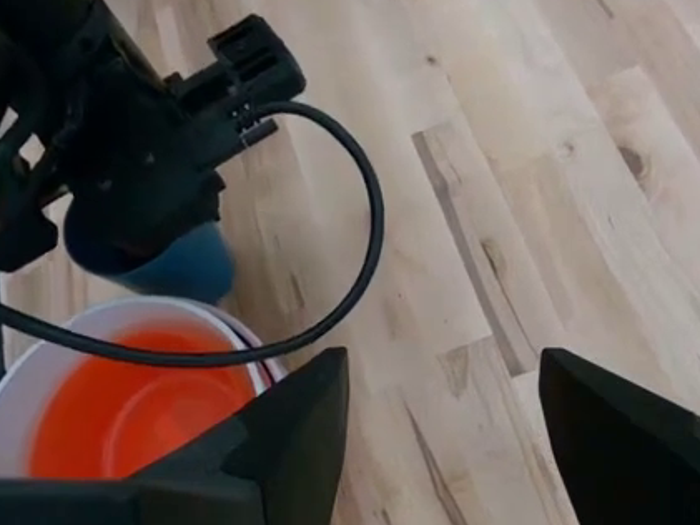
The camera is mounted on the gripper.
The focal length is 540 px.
Distance of pixel 263,32 from the lens? Round it.
28 centimeters

What's the depth to pixel 632,333? Round it.
33 centimeters

From the camera's point of view, is pixel 388,512 more than 20 centimeters away? Yes or no?
yes

